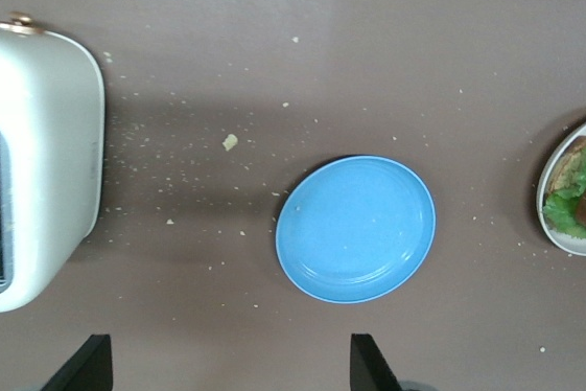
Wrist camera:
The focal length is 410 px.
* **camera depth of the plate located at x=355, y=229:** 0.509 m
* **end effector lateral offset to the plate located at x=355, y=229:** 0.132 m to the right
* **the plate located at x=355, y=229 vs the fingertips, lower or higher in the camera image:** higher
